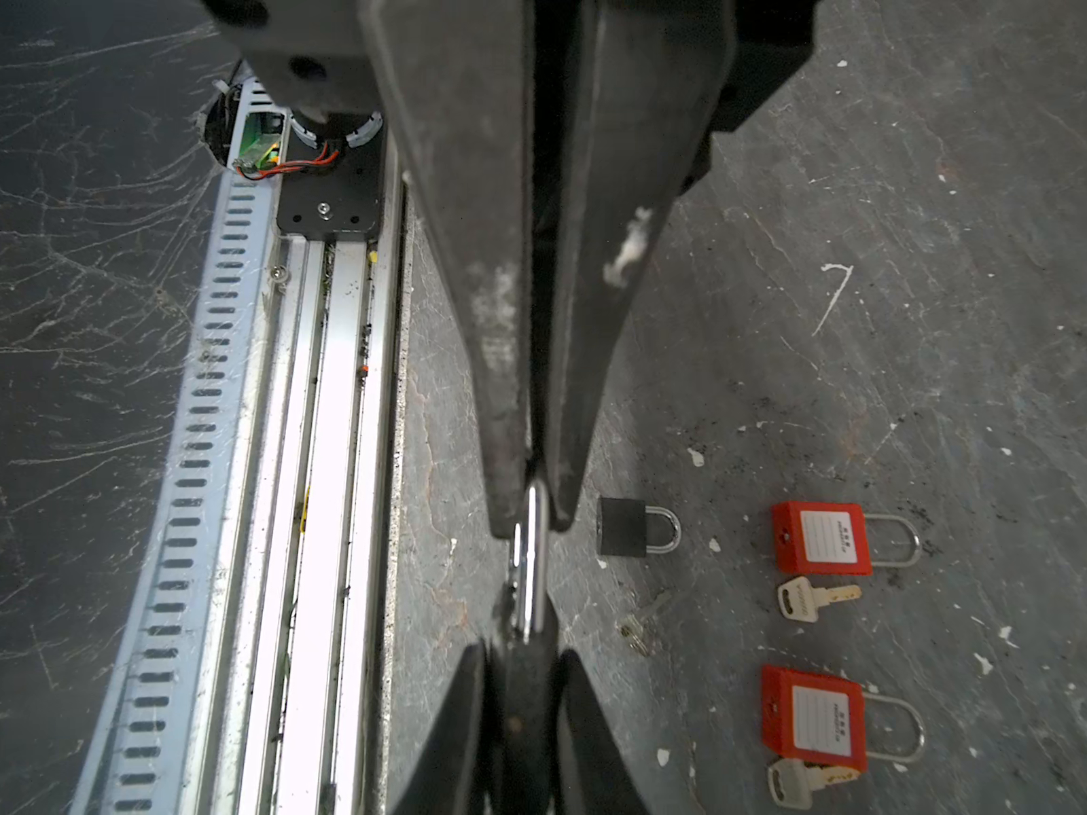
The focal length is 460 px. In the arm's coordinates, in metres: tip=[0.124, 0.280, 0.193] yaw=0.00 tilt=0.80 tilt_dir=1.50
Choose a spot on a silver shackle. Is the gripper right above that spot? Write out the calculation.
Silver shackle: at (532, 564)
Going straight down, the gripper lands at: (514, 669)
Offset right in the image ~ 0.002 m
Offset up in the image ~ 0.018 m
Image right, in the arm's axes = (cos(yaw), sin(yaw)) = (cos(0.00), sin(0.00)) = (1.000, 0.000)
Image up, in the arm's axes = (-sin(yaw), cos(yaw)) = (0.000, 1.000)
Move = offset right * image right + offset up * image up = 0.002 * (1.000, 0.000) + 0.018 * (0.000, 1.000) = (0.002, 0.018) m
Target = tip + move = (0.124, 0.280) + (0.002, 0.018) = (0.126, 0.298) m
Distance to move = sqrt(0.002**2 + 0.018**2) = 0.018 m
Lined up (within 0.02 m)? 0.018 < 0.02, so yes
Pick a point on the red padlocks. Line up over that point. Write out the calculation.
Red padlocks: at (821, 537)
Going straight down, the gripper lands at: (514, 669)
Offset right in the image ~ 0.193 m
Offset up in the image ~ 0.034 m
Image right, in the arm's axes = (cos(yaw), sin(yaw)) = (cos(0.00), sin(0.00)) = (1.000, 0.000)
Image up, in the arm's axes = (-sin(yaw), cos(yaw)) = (0.000, 1.000)
Move = offset right * image right + offset up * image up = 0.193 * (1.000, 0.000) + 0.034 * (0.000, 1.000) = (0.193, 0.034) m
Target = tip + move = (0.124, 0.280) + (0.193, 0.034) = (0.317, 0.314) m
Distance to move = sqrt(0.193**2 + 0.034**2) = 0.196 m
Already lined up (within 0.02 m)? 0.196 >= 0.02, so no
